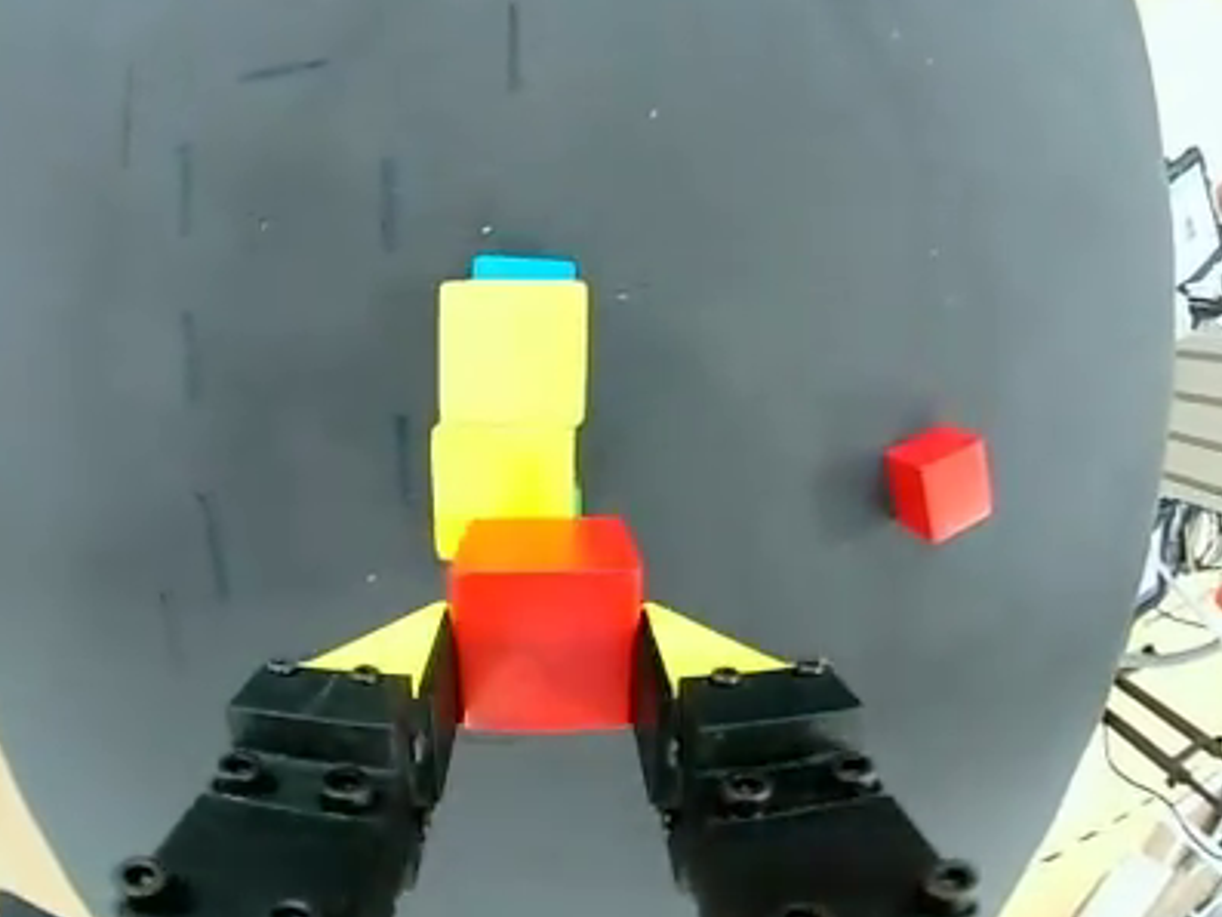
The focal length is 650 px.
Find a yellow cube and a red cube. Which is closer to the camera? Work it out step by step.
Yellow cube: at (509, 336), depth ~ 13.2 cm
Red cube: at (546, 592), depth ~ 10.2 cm
Depths: 10.2 < 13.2
Closer to the camera: red cube
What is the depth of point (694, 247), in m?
0.22
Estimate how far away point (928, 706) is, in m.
0.23
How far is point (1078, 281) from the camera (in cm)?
21.5
